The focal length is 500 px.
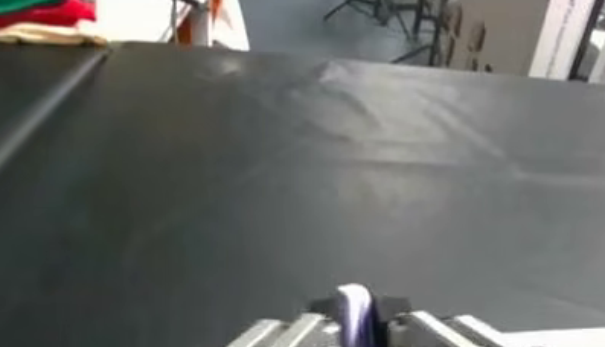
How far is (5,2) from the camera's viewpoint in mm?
494

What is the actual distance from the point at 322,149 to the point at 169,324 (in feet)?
0.60

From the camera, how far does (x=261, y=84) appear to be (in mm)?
465

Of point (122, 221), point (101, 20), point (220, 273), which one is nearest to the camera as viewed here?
point (220, 273)

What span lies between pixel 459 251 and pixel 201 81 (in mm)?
282

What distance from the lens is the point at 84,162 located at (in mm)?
348

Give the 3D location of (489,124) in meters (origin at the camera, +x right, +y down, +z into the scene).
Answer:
(0.166, -0.044, 0.433)

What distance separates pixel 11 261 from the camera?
0.27 meters

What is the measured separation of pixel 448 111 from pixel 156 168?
258 mm

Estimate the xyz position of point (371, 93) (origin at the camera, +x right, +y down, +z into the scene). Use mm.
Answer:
(65, -74, 466)

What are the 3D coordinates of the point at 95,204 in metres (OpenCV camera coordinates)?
(-0.125, 0.019, 0.312)

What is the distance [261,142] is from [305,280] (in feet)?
0.47

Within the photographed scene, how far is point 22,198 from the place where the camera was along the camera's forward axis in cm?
31.3

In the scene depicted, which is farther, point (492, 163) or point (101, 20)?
point (101, 20)

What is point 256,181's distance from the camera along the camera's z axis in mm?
341

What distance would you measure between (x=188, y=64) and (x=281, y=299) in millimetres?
304

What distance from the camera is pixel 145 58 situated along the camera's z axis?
494mm

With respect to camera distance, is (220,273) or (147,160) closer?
(220,273)

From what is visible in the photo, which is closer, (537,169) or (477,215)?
(477,215)

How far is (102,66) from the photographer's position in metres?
0.47

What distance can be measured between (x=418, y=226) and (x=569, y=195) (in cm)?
12.8

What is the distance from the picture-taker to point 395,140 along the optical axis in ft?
1.30

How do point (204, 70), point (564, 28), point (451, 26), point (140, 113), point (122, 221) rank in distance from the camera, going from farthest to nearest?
point (451, 26) > point (564, 28) > point (204, 70) > point (140, 113) > point (122, 221)
